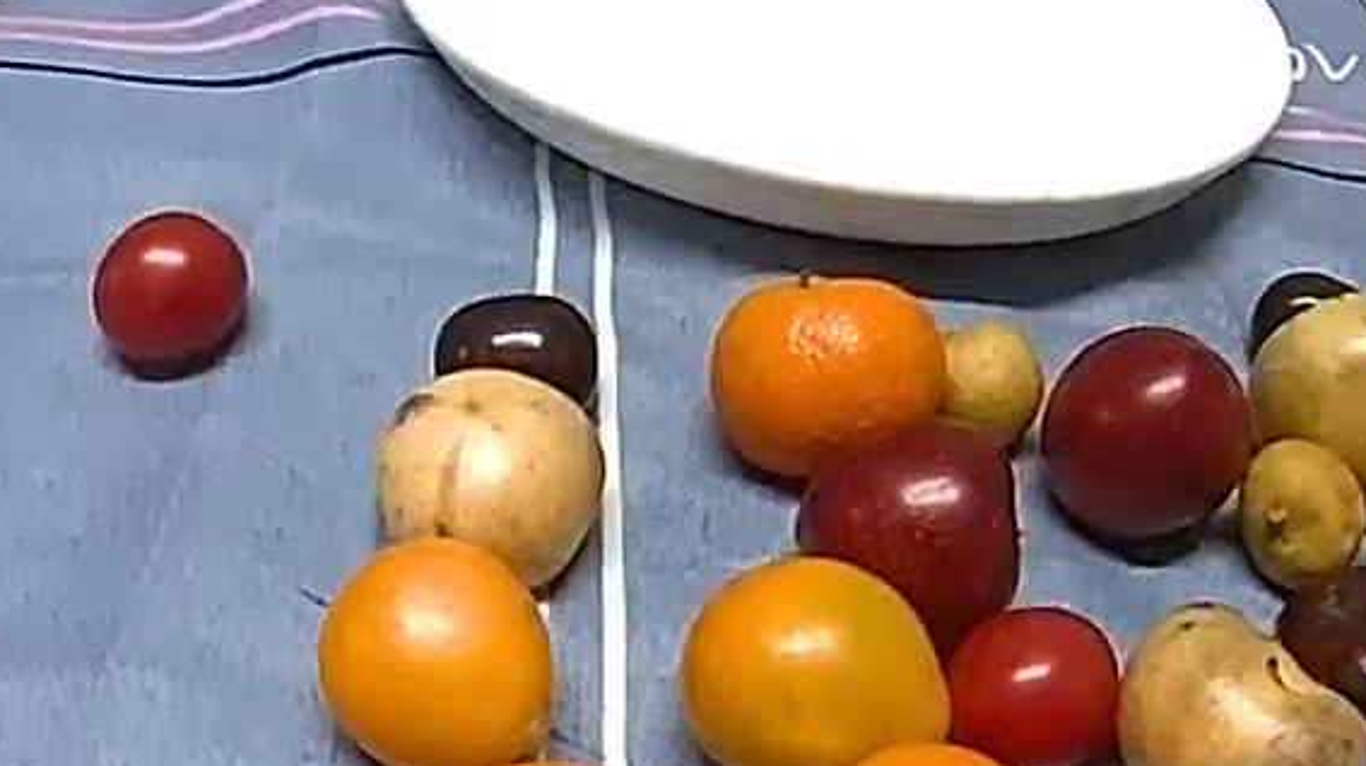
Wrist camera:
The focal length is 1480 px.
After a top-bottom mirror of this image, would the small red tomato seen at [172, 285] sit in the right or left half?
left

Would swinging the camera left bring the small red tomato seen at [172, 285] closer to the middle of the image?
yes

